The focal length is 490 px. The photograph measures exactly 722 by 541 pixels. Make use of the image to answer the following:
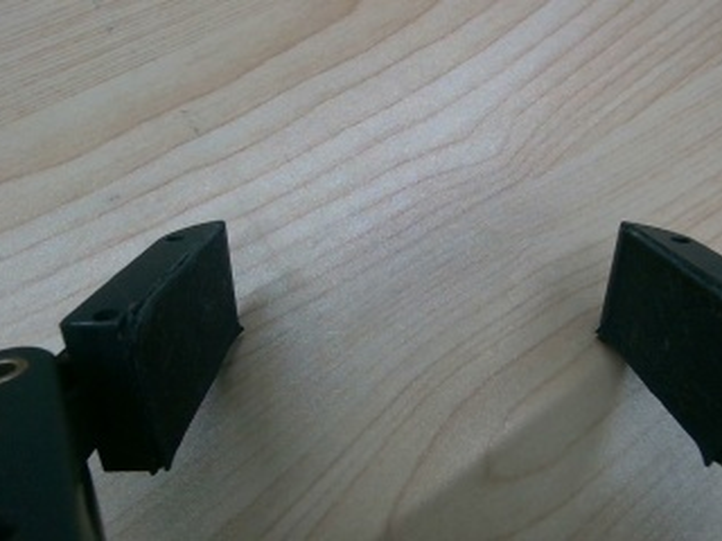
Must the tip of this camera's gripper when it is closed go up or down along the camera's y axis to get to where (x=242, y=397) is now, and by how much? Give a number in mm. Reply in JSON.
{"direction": "down", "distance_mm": 30}

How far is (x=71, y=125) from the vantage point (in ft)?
0.423

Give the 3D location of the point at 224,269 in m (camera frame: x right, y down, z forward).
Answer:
(-0.024, 0.000, 0.089)

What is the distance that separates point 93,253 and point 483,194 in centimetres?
9.1

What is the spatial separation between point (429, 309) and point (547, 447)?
3.5 cm

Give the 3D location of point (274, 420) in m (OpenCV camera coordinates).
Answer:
(-0.017, 0.029, 0.097)

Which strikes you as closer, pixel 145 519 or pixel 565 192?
pixel 145 519

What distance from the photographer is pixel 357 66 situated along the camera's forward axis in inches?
5.23

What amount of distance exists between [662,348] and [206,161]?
4.18 inches

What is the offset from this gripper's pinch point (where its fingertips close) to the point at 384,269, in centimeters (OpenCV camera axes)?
(-0.6, 0.4, 0.2)

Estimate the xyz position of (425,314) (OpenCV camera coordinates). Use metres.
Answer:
(0.014, 0.009, 0.104)

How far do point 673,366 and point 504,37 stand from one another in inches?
4.02

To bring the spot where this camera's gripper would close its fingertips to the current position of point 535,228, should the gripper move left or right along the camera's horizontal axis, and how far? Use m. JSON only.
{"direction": "right", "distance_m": 0.029}

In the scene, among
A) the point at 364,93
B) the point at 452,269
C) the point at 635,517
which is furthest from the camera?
the point at 364,93

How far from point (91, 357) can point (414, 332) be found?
59 mm

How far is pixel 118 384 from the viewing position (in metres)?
0.065

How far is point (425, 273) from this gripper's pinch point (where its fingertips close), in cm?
0.6

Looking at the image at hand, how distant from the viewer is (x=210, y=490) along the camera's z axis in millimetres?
93

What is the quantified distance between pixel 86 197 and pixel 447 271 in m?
0.087

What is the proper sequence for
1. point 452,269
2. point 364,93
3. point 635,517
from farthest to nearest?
point 364,93
point 452,269
point 635,517

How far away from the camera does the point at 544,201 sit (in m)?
0.114

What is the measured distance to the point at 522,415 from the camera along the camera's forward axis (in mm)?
94

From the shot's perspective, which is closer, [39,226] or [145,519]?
[145,519]

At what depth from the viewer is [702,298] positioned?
0.222 feet

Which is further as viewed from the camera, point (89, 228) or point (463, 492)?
point (89, 228)

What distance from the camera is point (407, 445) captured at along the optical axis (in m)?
0.093

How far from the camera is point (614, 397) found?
95 millimetres
